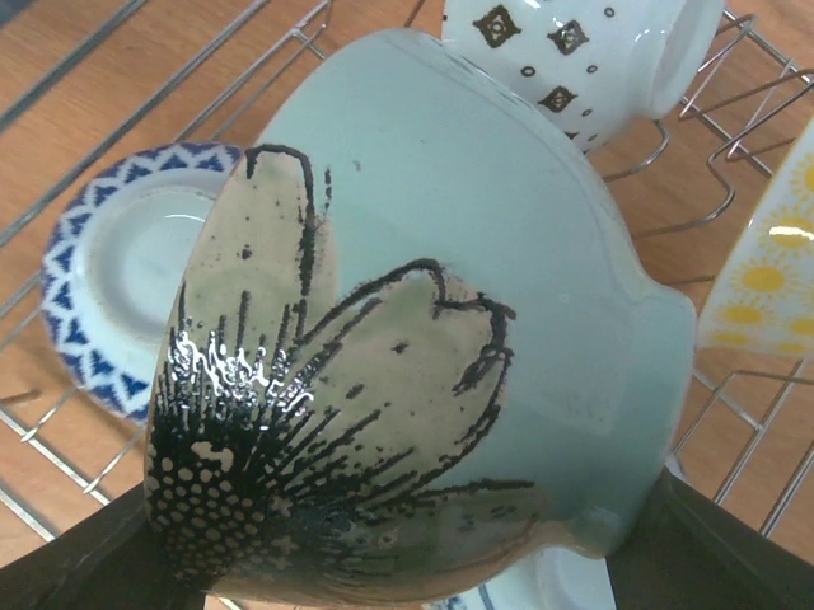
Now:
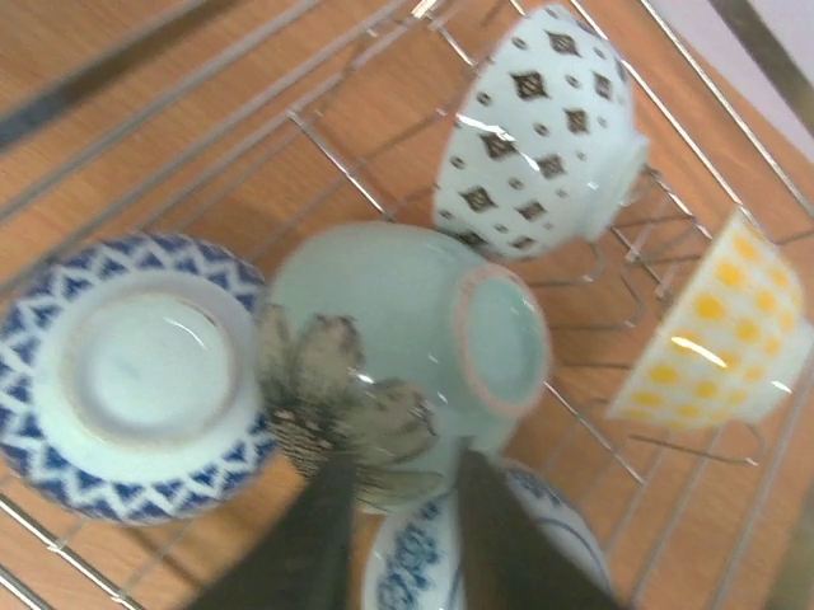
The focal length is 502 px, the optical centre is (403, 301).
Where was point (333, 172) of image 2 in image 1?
hidden
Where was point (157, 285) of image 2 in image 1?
[177, 181]
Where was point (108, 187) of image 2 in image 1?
[158, 121]
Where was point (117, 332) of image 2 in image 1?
[138, 229]
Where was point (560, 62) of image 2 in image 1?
out of view
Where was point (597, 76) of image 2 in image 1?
out of view
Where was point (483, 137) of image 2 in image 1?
out of view
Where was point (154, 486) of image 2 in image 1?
hidden
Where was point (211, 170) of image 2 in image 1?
[256, 97]
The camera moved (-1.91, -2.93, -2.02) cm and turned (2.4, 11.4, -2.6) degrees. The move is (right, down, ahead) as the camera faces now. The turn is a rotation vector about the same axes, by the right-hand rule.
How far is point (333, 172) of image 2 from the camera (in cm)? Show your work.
In image 1: hidden, so can't triangulate
Depth by eye ≈ 27.5 cm
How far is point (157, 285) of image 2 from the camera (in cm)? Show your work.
In image 1: (177, 181)
Lens distortion: small
Without the rotation = (177, 181) rotated by (-2.4, -11.4, 2.6) degrees = (53, 177)
Disparity in y = 177 − 285 = -108 px
Pixels from centre = 177 − 301 = -124 px
Depth = (focal length × move down − pixels from centre × move ahead) ÷ disparity = (502 × (-2.93) − (-124) × (-2.02)) ÷ (-108) = (-1470.86 − 250.48) ÷ (-108) = -1721.34 ÷ (-108) = 15.9 cm
